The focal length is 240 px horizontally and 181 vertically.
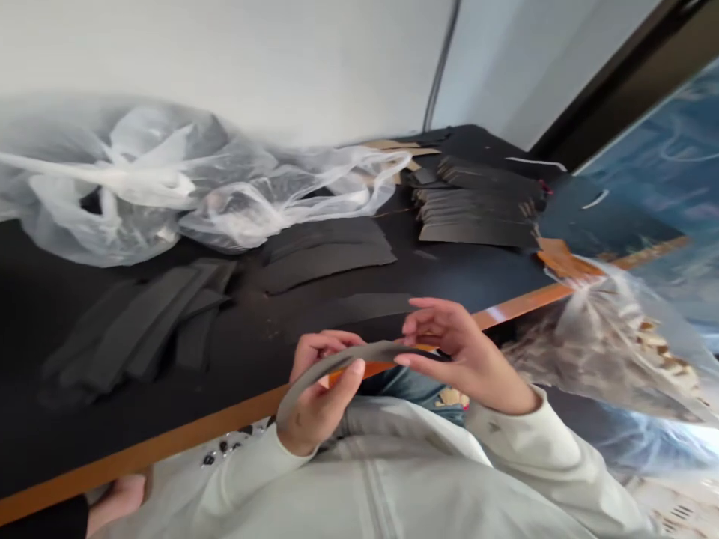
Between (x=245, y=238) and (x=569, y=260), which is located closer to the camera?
(x=245, y=238)

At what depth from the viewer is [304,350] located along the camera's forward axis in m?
0.21

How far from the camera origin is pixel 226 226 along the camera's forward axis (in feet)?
1.03

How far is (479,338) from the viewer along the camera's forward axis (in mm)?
222

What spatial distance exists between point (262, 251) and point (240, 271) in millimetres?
55

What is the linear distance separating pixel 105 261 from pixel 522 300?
2.066ft

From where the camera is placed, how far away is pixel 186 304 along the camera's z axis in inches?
11.80

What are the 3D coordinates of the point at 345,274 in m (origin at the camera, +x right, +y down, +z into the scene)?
(-0.024, 0.009, 0.376)

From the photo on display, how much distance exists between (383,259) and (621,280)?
15.11 inches

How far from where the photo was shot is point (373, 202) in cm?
42.2

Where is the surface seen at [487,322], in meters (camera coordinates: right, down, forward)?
(0.183, 0.102, 0.363)

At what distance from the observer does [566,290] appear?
39.3cm

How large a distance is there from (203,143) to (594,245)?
677 mm

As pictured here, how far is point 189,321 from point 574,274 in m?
0.58

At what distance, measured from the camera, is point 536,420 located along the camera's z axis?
210 mm

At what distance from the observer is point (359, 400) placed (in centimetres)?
35.3

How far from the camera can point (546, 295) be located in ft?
1.27

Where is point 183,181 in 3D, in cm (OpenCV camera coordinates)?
(-22.1, -14.6, 28.0)

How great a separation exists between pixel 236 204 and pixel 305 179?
115 mm
